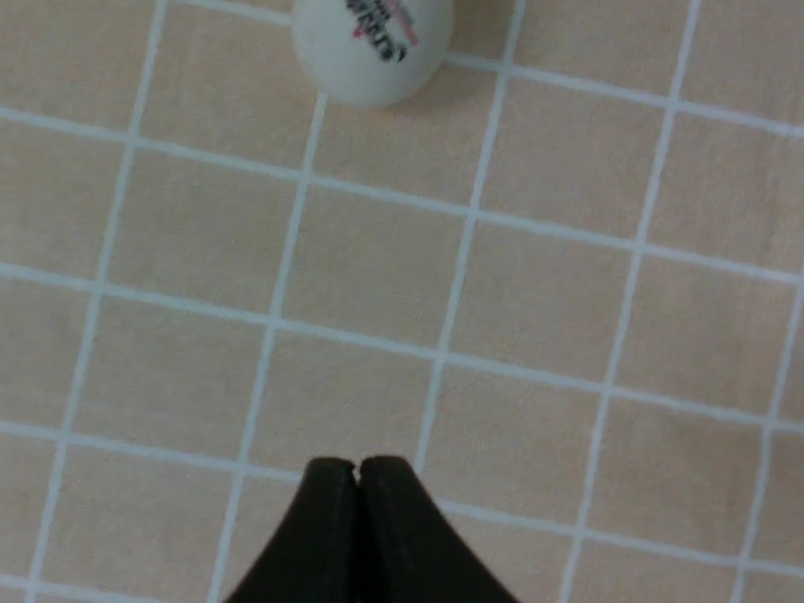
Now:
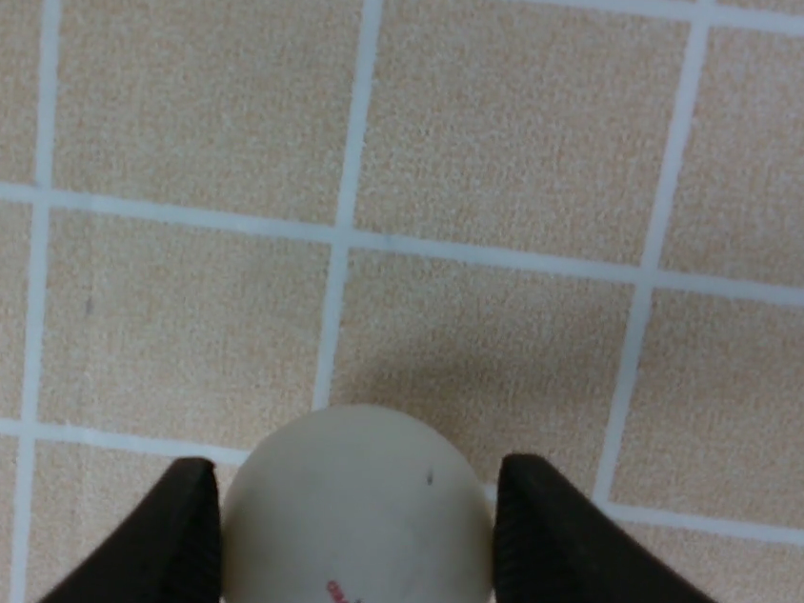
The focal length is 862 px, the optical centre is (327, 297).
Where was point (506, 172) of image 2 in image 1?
out of view
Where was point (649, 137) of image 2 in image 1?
out of view
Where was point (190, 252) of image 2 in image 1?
out of view
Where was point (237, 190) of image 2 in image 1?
out of view
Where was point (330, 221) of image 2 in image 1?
out of view
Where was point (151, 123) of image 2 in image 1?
out of view
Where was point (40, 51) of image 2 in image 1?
out of view
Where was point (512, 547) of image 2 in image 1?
on the gripper
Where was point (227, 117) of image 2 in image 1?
out of view
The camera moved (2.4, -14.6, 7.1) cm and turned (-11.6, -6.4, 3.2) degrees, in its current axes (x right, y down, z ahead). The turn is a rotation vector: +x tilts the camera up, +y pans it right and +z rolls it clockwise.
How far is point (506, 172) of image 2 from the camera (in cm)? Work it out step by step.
Match in image 1: out of view, so can't triangulate
Estimated depth ~ 13.3 cm
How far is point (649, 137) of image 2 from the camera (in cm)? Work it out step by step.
Match in image 1: out of view, so can't triangulate
Estimated depth ~ 13.1 cm
